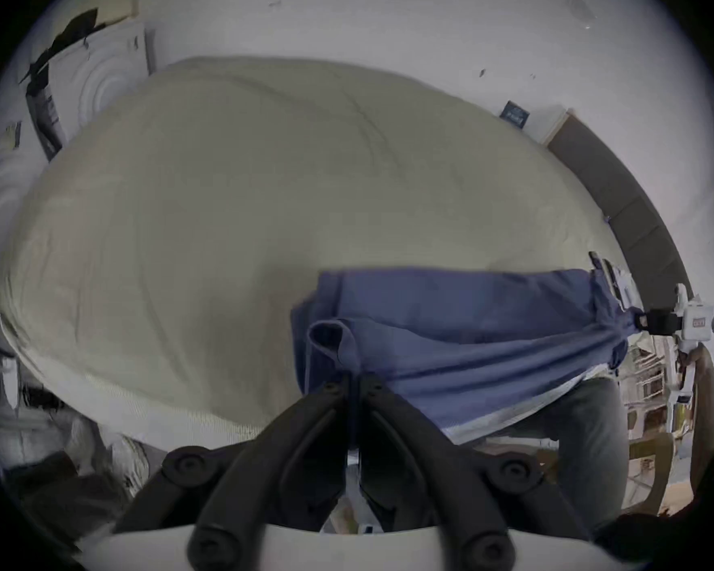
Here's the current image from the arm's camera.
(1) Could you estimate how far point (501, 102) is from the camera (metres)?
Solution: 0.783 meters
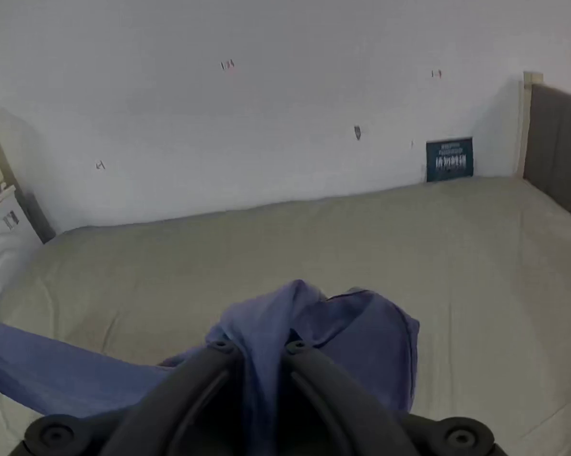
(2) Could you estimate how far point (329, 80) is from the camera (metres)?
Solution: 0.692 meters
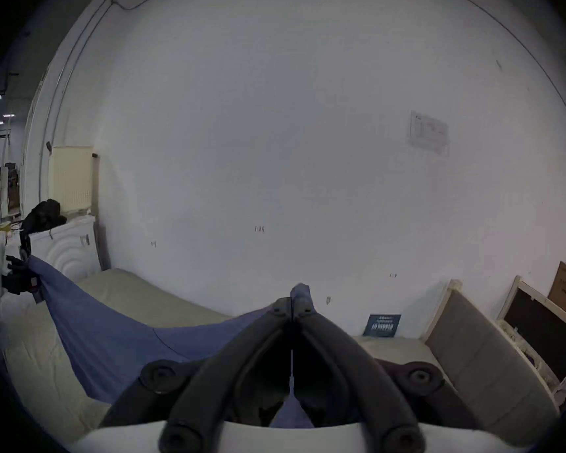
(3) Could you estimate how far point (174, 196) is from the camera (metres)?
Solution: 0.809 meters
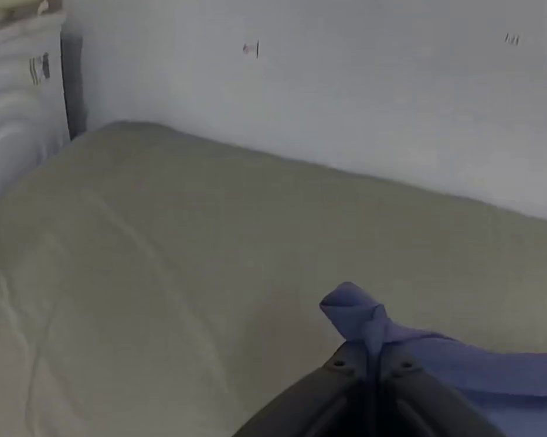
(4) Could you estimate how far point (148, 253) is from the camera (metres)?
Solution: 0.553 meters
